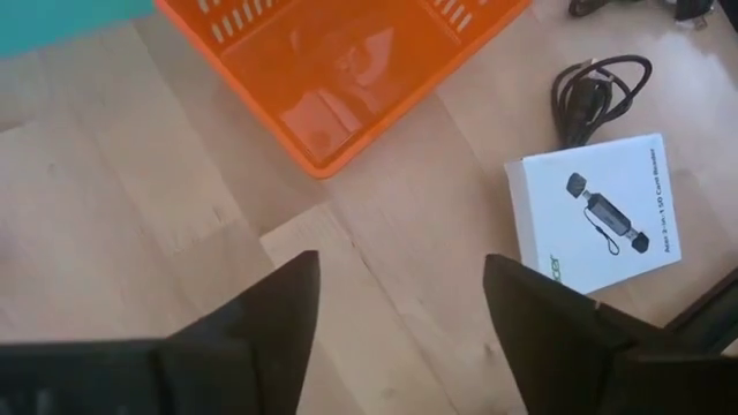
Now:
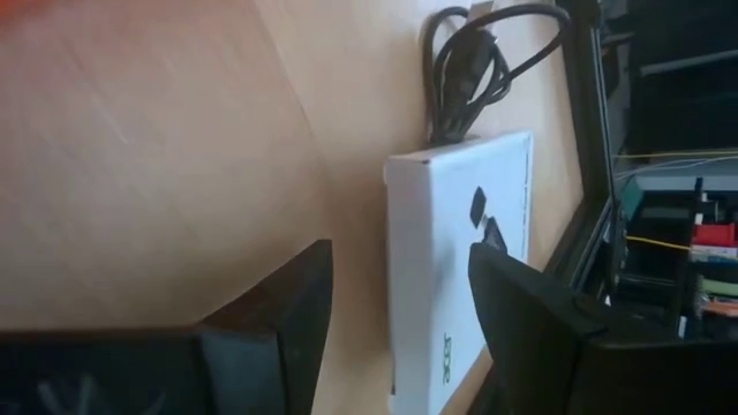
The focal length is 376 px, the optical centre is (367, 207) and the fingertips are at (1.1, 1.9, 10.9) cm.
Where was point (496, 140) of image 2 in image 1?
[608, 142]
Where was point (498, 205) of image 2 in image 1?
[605, 185]
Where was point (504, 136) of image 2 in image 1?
[620, 139]
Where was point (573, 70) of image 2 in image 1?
out of view
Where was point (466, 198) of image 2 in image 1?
[561, 180]
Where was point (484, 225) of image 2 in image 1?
[587, 197]
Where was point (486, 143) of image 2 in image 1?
[592, 145]
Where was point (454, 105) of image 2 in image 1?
[573, 127]
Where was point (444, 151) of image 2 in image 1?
[547, 156]
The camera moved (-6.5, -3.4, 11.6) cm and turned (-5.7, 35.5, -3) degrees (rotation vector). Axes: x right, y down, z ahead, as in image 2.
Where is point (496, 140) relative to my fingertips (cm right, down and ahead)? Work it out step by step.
Same point in image 1: (608, 142)
Lens distortion: small
Corrected for the turn = (608, 142) rotated by (5.7, -35.5, 3) degrees = (353, 121)
Shift in x = 353 - 496 = -143 px
Pixels from centre = 353 - 367 = -14 px
Depth = (focal length * move right - pixels from centre * move ahead) / shift = (376 * (-6.5) - (-14) * 11.6) / (-143) = (-2444 - (-162.4)) / (-143) = -2281.6 / (-143) = 16.0 cm
Right of the camera = (x - centre x) * depth / focal length = (496 - 367) * 16.0 / 376 = 5.5 cm
Down from the camera = (y - centre y) * depth / focal length = (140 - 207) * 16.0 / 376 = -2.9 cm
From the fingertips = (right, down, depth) - fingertips = (5.5, -2.9, 16.0) - (1.1, 1.9, 10.9) = (4.4, -4.8, 5.1) cm
Would the fingertips close on that exact spot? no
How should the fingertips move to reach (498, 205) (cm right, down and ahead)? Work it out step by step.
Same point in image 1: (605, 185)
Lens distortion: small
Corrected for the turn = (605, 185) rotated by (5.7, -35.5, 3) degrees = (349, 157)
Shift in x = 349 - 498 = -149 px
Pixels from centre = 349 - 367 = -18 px
Depth = (focal length * move right - pixels from centre * move ahead) / shift = (376 * (-6.5) - (-18) * 11.6) / (-149) = (-2444 - (-208.8)) / (-149) = -2235.2 / (-149) = 15.0 cm
Right of the camera = (x - centre x) * depth / focal length = (498 - 367) * 15.0 / 376 = 5.2 cm
Down from the camera = (y - centre y) * depth / focal length = (205 - 207) * 15.0 / 376 = -0.1 cm
From the fingertips = (right, down, depth) - fingertips = (5.2, -0.1, 15.0) - (1.1, 1.9, 10.9) = (4.1, -2.0, 4.1) cm
Would the fingertips close on that exact spot? no
